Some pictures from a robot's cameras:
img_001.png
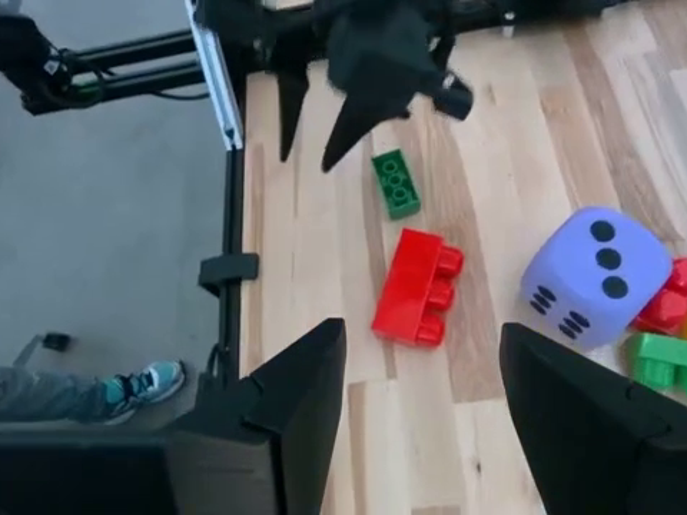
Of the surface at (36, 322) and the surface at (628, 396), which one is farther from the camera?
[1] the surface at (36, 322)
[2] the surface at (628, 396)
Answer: 1
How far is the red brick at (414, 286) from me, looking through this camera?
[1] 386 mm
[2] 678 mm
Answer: 1
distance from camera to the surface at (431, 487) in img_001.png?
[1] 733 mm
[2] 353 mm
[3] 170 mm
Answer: 2
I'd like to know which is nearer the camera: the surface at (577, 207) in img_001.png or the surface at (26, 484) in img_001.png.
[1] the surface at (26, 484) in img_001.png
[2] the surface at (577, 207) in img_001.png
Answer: 1
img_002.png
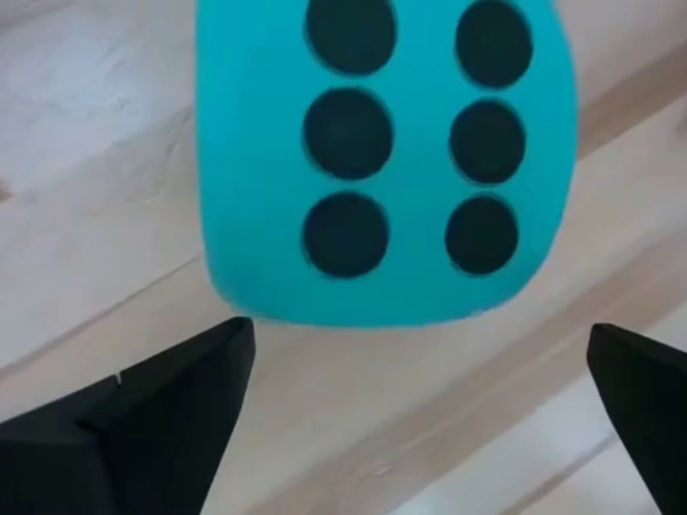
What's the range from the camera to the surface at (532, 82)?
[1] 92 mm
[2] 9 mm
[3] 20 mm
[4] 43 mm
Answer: 1
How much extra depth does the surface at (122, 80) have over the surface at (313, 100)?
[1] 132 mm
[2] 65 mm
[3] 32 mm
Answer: 2
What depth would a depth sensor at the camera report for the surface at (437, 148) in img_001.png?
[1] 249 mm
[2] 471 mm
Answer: 2
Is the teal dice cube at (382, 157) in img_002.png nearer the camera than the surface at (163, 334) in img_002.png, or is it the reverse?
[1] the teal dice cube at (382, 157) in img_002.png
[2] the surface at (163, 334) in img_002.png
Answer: 1
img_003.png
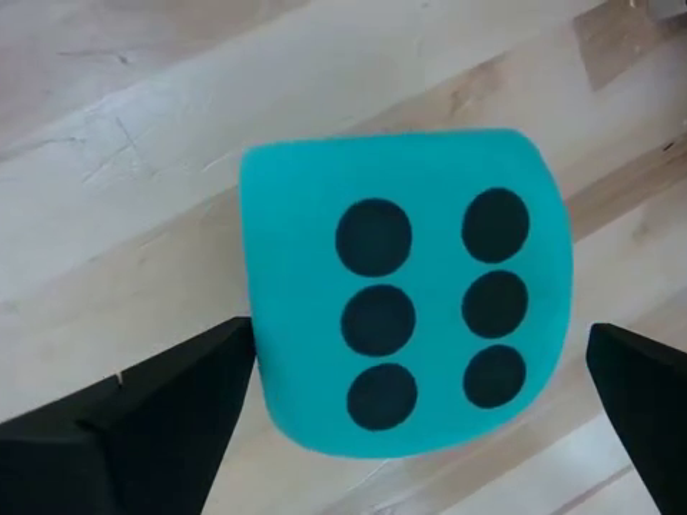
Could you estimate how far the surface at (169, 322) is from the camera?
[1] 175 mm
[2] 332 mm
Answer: 1
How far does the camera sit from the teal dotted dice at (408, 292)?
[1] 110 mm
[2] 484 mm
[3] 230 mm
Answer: 1
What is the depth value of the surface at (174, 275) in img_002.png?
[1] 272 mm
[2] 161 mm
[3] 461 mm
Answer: 2
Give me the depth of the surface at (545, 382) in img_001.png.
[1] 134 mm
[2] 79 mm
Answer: 2
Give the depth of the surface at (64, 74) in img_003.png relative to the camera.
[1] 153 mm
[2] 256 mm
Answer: 1
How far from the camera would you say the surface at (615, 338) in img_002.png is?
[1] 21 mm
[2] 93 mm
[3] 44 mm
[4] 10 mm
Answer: 2
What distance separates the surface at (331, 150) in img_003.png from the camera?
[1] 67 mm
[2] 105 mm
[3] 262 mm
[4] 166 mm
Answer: 2
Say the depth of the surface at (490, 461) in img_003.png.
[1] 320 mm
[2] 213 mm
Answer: 2
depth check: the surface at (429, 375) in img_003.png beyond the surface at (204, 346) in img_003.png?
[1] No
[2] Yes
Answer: 2
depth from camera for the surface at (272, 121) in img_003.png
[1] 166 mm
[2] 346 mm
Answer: 1
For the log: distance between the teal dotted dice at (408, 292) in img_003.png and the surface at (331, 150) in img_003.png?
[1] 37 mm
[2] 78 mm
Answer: 1
